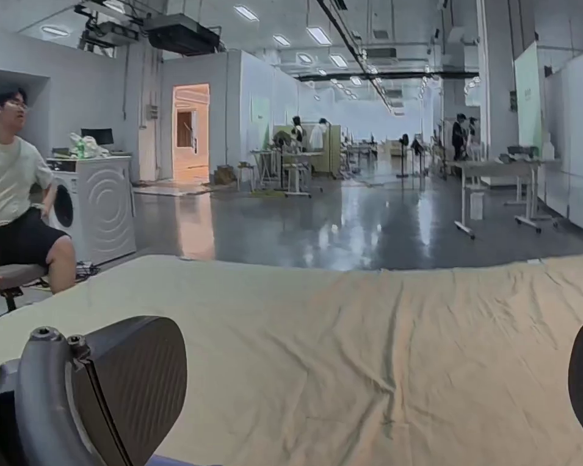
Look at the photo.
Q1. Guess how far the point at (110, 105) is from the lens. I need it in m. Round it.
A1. 6.93 m.

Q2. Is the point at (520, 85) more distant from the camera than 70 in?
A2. Yes.

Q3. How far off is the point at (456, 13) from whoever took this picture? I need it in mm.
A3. 5605 mm.

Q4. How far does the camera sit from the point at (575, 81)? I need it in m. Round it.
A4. 2.42 m.

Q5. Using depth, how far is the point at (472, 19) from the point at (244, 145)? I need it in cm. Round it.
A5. 551 cm.

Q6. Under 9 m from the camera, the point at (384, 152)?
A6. Yes.

